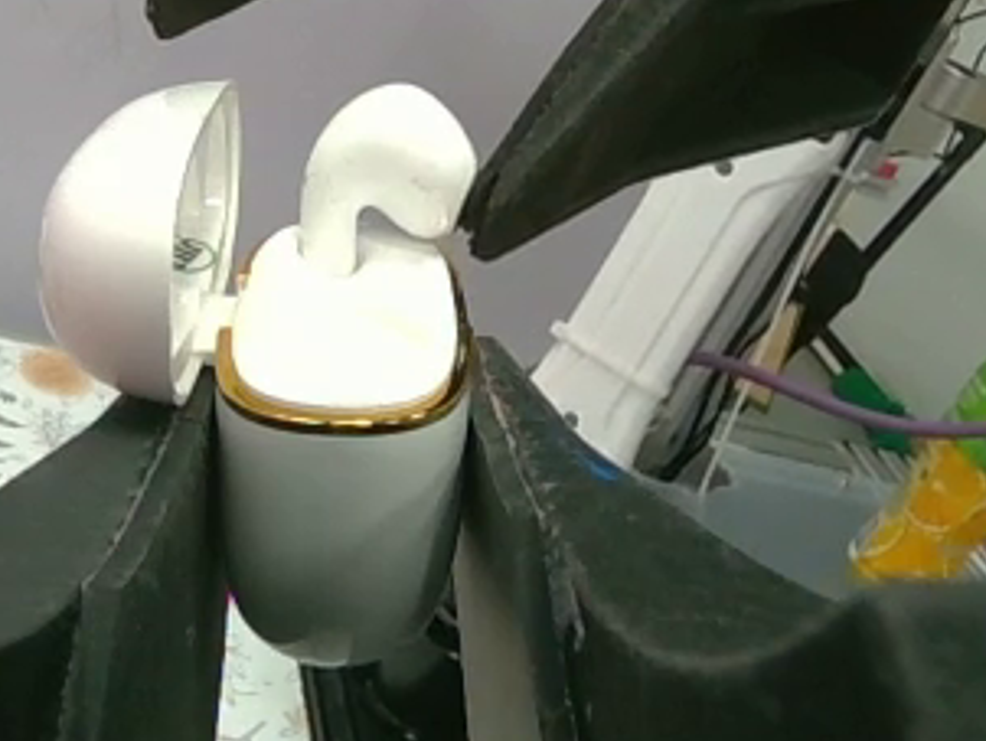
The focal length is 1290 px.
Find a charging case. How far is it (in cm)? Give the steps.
Position in the image: (334, 347)
Edge pixels: (90, 370), (469, 377)
Apparent span = √((469 - 90)² + (377 - 370)²) = 379 px
Actual span ≈ 3.3 cm
Depth = focal length × actual span / apparent span = 1290 × 3.3 / 379 = 11.2 cm
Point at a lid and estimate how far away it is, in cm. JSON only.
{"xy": [138, 220], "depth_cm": 10.6}
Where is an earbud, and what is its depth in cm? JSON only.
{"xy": [393, 155], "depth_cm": 13.3}
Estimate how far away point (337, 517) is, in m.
0.105
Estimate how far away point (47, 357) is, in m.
0.743
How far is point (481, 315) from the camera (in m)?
0.868
